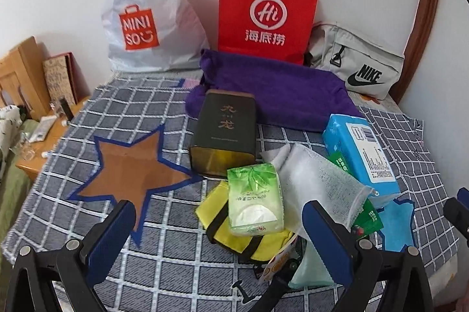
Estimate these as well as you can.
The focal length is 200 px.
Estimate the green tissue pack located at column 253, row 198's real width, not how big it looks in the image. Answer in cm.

Somewhere near 5.6 centimetres.

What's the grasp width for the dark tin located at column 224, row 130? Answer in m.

Something like 0.077 metres.

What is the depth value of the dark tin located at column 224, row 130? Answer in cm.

Somewhere near 24.3 centimetres.

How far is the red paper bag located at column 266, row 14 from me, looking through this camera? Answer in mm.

Maybe 372 millimetres.

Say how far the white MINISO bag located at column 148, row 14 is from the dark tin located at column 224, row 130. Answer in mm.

I get 282 millimetres.

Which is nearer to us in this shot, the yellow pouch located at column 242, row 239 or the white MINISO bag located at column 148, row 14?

The yellow pouch, I think.

